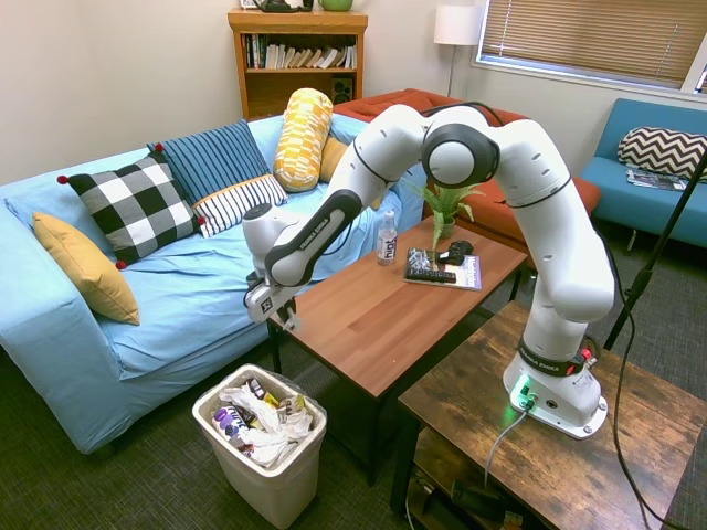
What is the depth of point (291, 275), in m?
0.876
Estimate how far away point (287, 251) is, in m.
0.860
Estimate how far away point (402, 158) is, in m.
0.775
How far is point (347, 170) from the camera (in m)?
0.809
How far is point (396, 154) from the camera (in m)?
0.767
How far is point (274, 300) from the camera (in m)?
1.046
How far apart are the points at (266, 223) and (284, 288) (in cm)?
19.7
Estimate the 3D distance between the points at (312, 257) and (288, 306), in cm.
28.3
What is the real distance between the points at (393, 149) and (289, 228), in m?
0.295
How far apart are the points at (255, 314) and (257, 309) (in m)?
0.012
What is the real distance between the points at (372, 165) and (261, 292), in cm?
40.3
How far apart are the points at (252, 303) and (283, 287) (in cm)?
9.3
